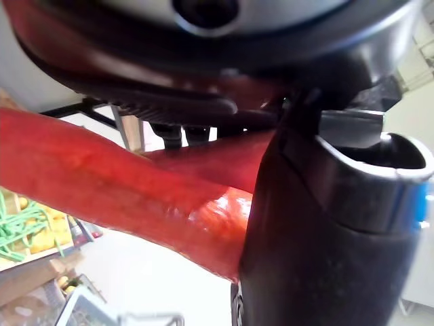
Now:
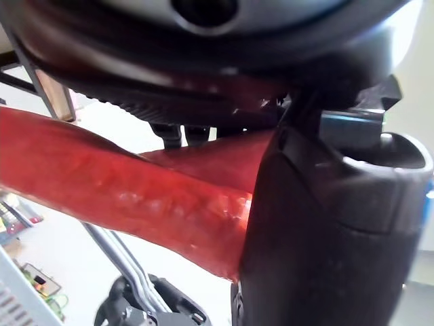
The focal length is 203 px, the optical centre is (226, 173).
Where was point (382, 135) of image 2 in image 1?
on the gripper
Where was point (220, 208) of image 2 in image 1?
moved
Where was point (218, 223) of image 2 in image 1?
moved
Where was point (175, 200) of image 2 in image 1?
moved
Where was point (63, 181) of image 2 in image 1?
moved
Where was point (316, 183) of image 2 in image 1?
on the gripper
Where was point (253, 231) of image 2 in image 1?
on the gripper
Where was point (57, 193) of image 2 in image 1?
moved
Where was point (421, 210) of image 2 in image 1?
on the gripper
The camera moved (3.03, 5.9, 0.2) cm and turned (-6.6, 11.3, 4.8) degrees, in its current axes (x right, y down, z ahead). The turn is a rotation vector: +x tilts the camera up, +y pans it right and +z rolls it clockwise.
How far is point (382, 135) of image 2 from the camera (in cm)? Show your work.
Match in image 1: it moves with the camera, so can't triangulate
Depth ≈ 5.5 cm
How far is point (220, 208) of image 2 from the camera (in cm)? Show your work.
Match in image 1: it moved, so can't triangulate
Depth ≈ 8.8 cm
